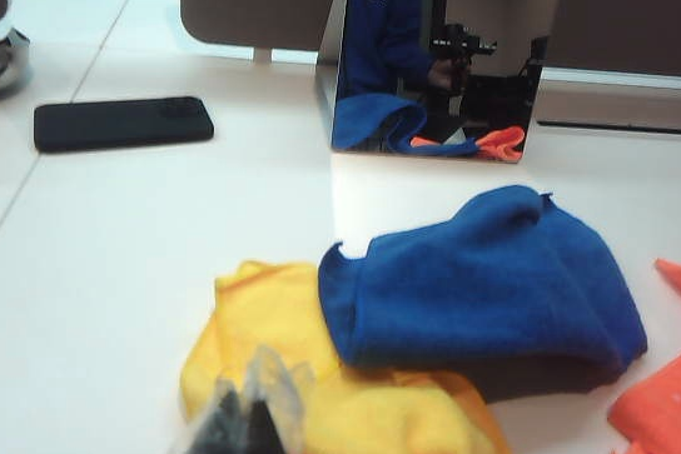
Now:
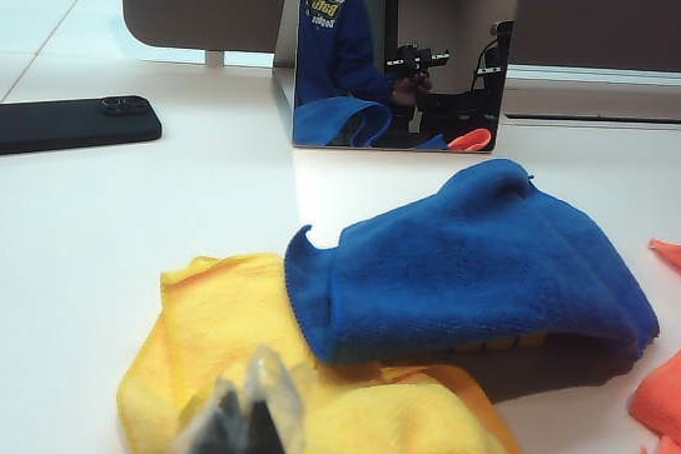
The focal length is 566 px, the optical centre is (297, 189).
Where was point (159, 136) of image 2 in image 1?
[211, 137]
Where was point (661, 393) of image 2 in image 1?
[637, 405]
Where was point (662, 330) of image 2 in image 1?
[650, 347]
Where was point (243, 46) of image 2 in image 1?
[289, 45]
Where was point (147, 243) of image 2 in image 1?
[201, 242]
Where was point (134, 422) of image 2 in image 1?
[193, 399]
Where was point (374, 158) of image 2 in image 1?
[407, 165]
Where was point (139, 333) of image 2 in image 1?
[195, 324]
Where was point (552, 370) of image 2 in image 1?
[545, 378]
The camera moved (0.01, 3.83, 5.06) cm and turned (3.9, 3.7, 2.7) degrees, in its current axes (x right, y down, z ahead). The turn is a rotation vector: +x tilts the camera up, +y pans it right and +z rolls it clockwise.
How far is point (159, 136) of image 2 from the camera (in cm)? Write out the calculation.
In image 1: (211, 137)
Lens distortion: small
Corrected for the turn = (211, 137) rotated by (-3.9, -3.7, -2.7) degrees = (172, 180)
Parallax in y = 180 - 136 = 44 px
Pixels from centre = 180 - 189 = -9 px
Depth = (focal length · move down - pixels from centre · move ahead) / parallax = (566 · 3.83 - (-9) · 5.06) / 44 = (2167.78 - (-45.54)) / 44 = 2213.32 / 44 = 50.3 cm
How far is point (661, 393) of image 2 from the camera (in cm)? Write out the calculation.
In image 1: (637, 405)
Lens distortion: small
Corrected for the turn = (637, 405) rotated by (-3.9, -3.7, -2.7) degrees = (608, 426)
Parallax in x = 608 - 661 = -53 px
Pixels from centre = 608 - 297 = 311 px
Depth = (focal length · move right - pixels from centre · move ahead) / parallax = (566 · 0.01 - 311 · 5.06) / (-53) = (5.66 - 1573.66) / (-53) = -1568 / (-53) = 29.6 cm
